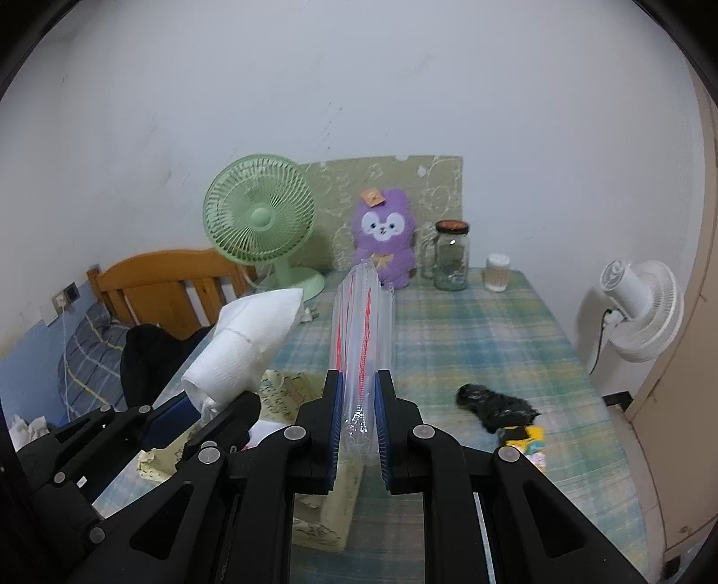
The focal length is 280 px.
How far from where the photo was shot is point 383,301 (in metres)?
0.150

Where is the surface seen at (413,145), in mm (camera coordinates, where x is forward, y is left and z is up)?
(529, -127, 364)

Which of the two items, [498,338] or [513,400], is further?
[498,338]

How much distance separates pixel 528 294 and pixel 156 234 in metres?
1.085

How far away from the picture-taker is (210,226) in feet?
1.448

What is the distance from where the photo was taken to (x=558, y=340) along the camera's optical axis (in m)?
0.394

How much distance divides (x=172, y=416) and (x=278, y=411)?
0.205 m

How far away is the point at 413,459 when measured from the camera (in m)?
0.072

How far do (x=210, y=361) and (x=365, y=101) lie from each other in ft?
2.015

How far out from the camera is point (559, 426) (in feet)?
0.853

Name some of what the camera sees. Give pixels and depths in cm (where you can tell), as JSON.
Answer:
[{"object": "small cup", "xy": [496, 272], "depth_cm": 53.3}, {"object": "checked tablecloth", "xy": [472, 332], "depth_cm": 44.8}, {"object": "green desk fan", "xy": [260, 219], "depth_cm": 44.6}, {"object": "white floor fan", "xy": [637, 305]}, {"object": "purple plush toy", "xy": [384, 234], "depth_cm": 56.1}, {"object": "glass jar", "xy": [451, 260]}]

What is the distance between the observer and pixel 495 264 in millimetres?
527

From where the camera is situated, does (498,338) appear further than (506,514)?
Yes

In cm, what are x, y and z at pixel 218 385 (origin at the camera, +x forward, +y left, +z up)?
(10.9, 6.2, -3.4)

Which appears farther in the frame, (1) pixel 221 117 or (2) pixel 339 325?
(1) pixel 221 117

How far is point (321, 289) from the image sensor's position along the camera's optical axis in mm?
633

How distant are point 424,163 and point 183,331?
3.191ft

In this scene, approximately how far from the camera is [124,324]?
0.895 m
